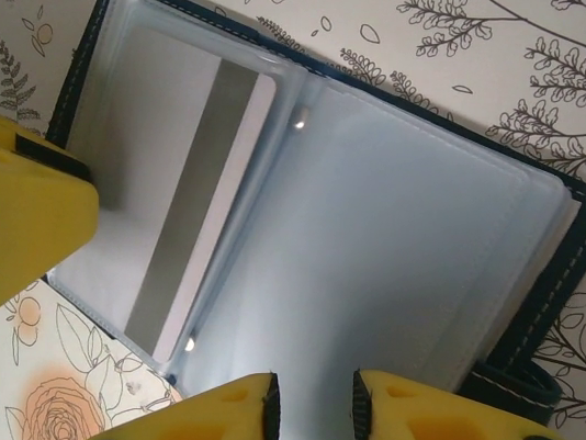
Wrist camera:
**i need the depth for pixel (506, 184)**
Close to 0.096 meters.

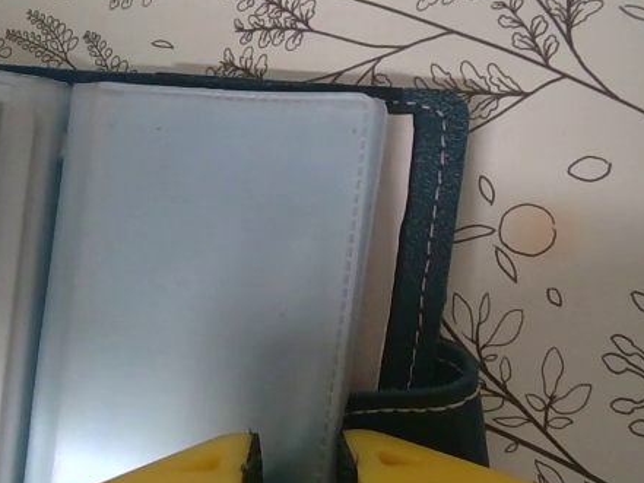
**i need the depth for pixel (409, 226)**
Close to 0.094 meters.

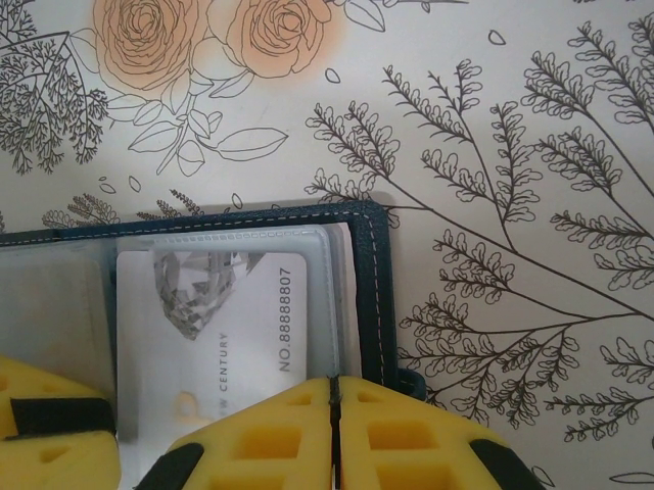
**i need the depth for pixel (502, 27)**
Close to 0.086 meters.

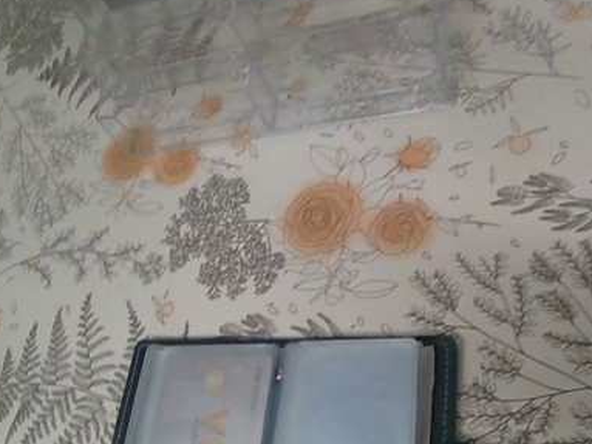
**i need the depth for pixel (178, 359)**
Close to 0.280 meters.

